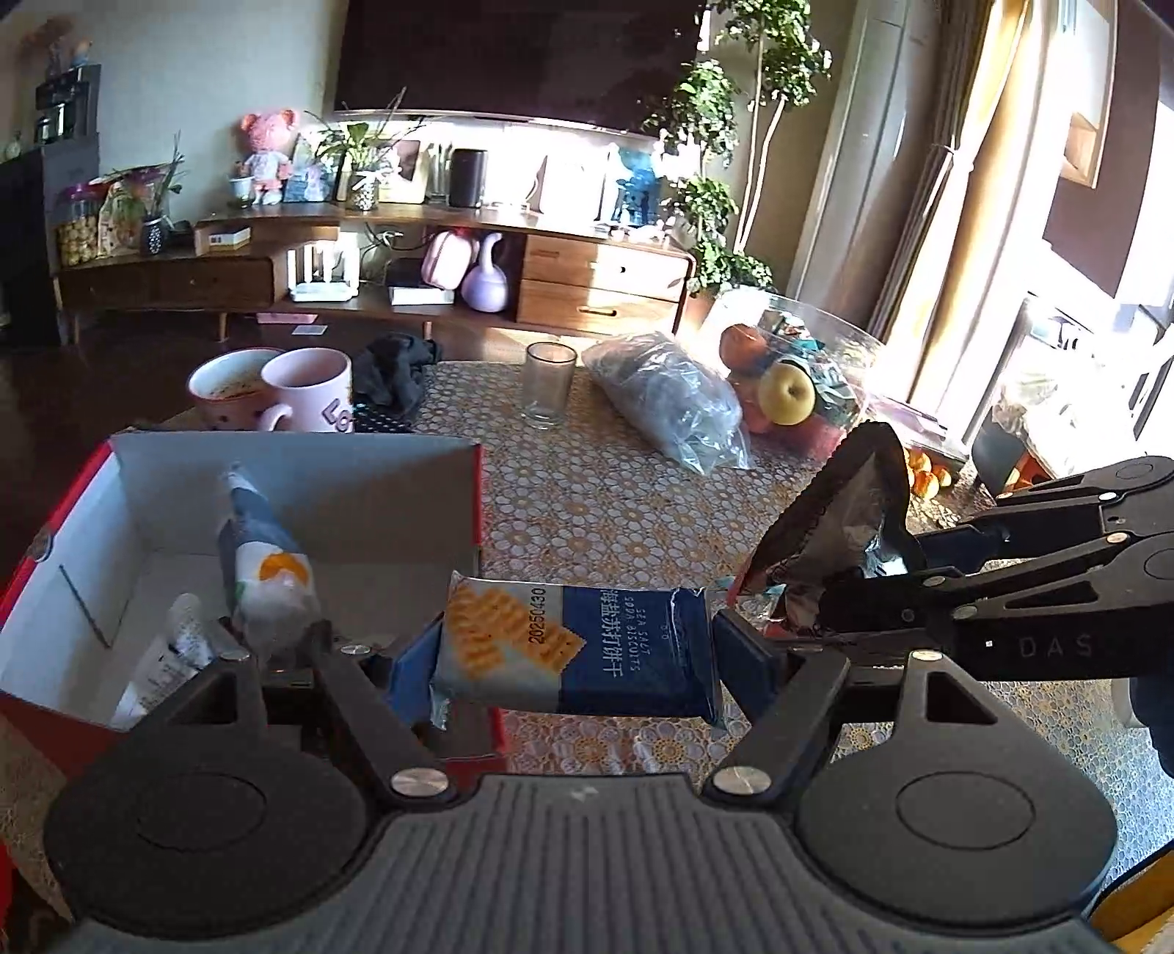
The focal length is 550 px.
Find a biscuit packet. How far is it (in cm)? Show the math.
Pixel: (536, 647)
Opposite edges: (440, 650), (712, 647)
Size in the image = sqrt((712 - 440)^2 + (650 - 647)^2) = 272 px
Actual size: about 7.0 cm
Distance from the camera = focal length * actual size / size in the image = 550 * 7.0 / 272 = 14.2 cm
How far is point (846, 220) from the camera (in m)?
1.46
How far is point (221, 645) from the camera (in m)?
0.24
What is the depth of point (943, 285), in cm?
136.8
